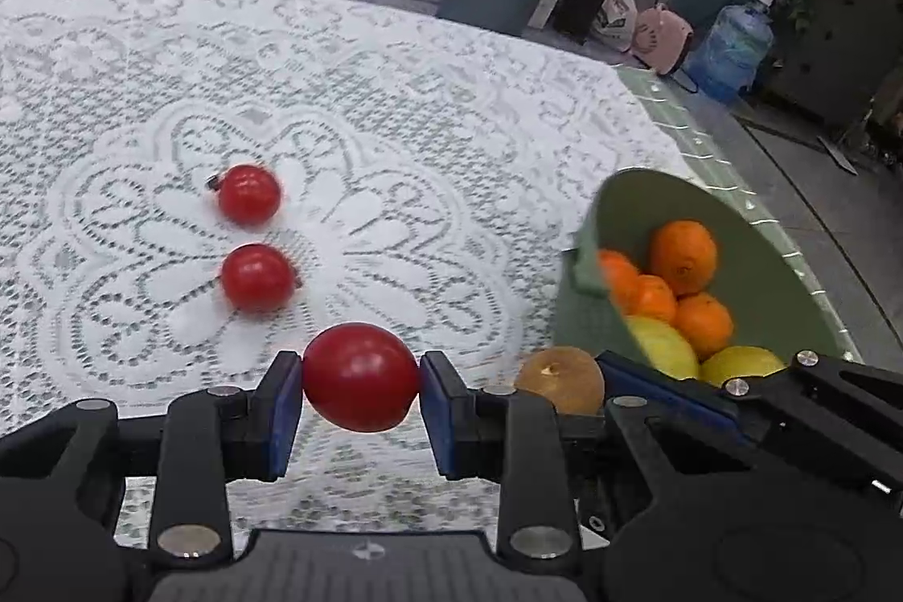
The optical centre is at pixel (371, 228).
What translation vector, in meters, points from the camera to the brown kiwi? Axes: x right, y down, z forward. (0.056, 0.043, 0.157)
